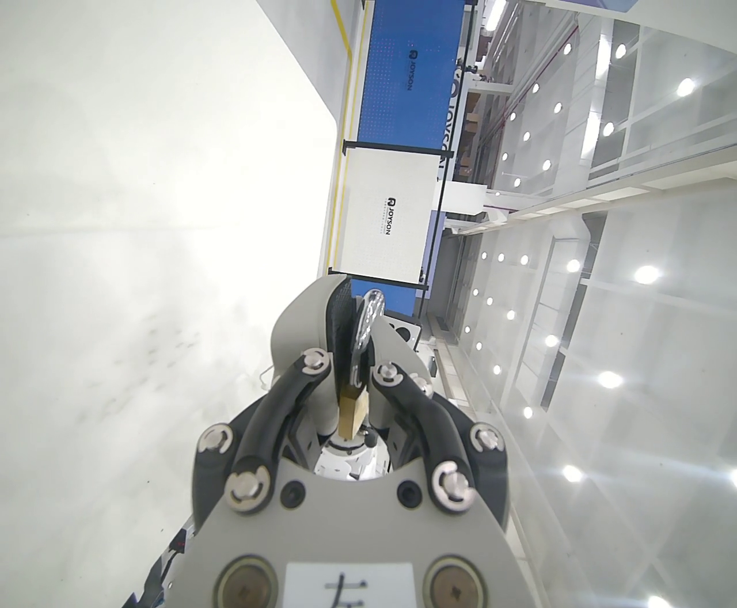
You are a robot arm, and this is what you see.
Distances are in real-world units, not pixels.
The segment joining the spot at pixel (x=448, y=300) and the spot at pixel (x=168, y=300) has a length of 31 ft.
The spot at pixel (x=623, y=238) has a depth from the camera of 16 ft.
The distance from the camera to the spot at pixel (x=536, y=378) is 20 ft.
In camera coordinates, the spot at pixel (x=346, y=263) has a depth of 11 ft.
